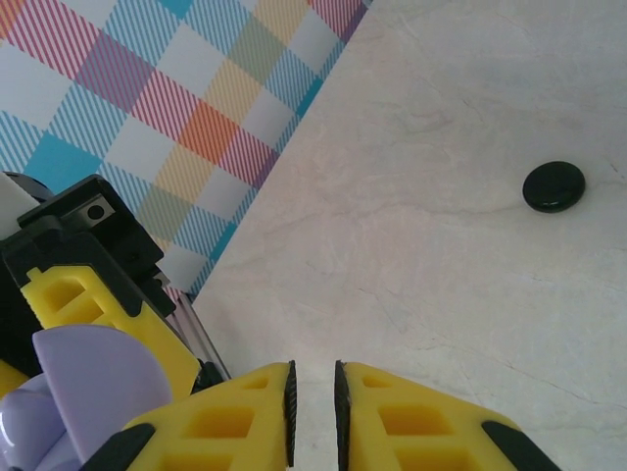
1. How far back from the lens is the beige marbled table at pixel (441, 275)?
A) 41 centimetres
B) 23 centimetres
A)
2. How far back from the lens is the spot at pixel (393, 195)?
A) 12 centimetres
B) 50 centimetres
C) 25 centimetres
B)
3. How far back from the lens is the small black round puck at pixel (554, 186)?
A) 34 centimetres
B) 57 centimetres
A)
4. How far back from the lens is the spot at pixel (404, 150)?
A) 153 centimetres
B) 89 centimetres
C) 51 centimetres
C)
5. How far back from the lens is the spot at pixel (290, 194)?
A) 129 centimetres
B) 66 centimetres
B)
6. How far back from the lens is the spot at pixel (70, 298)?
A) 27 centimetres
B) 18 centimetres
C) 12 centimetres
C)
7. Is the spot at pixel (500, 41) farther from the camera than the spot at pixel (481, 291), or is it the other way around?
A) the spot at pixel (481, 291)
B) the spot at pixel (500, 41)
B)
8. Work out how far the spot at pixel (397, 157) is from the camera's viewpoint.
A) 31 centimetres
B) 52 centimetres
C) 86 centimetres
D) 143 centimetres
B)
